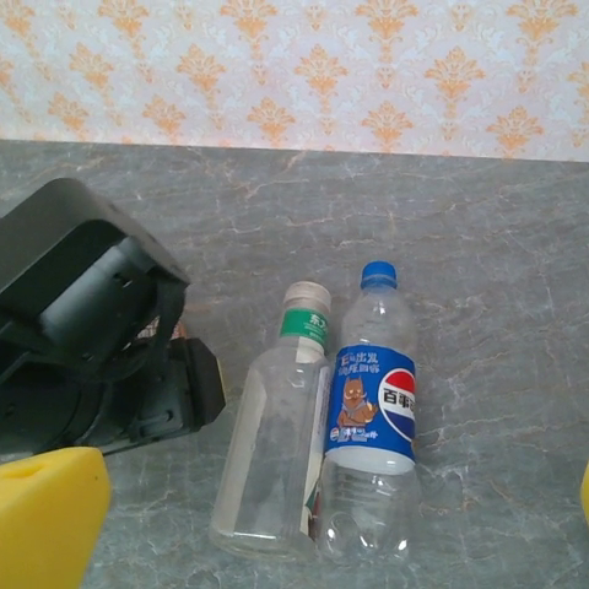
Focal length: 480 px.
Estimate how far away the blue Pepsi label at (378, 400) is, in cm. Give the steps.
Actual size: about 5.9 cm
Endpoints: (331, 396), (414, 404)
Size in the image = sqrt((414 - 331)^2 + (404 - 396)^2) = 83 px
Distance = focal length * actual size / size in the image = 480 * 5.9 / 83 = 34.1 cm
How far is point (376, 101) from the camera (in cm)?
53.7
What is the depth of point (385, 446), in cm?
31.1
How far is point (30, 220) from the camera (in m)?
0.186
